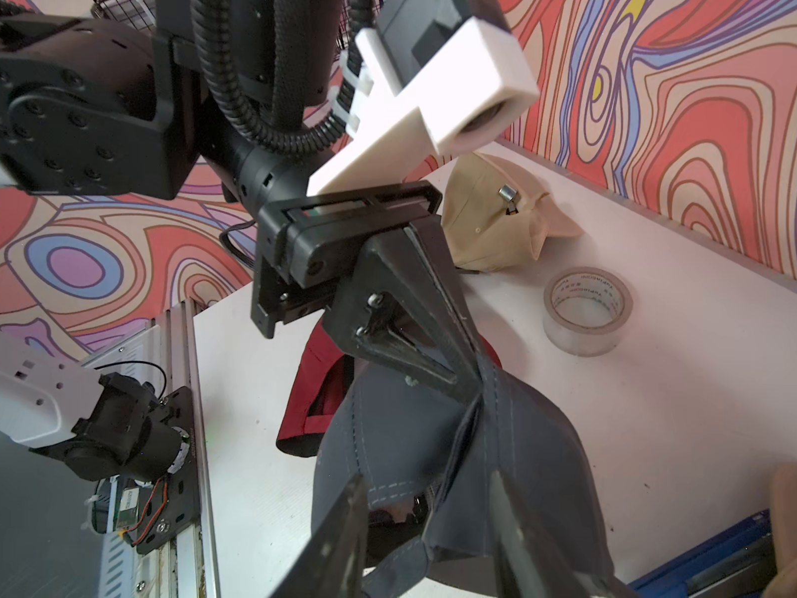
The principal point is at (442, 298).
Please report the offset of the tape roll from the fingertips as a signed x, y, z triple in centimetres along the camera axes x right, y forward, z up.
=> (21.3, 35.9, 4.3)
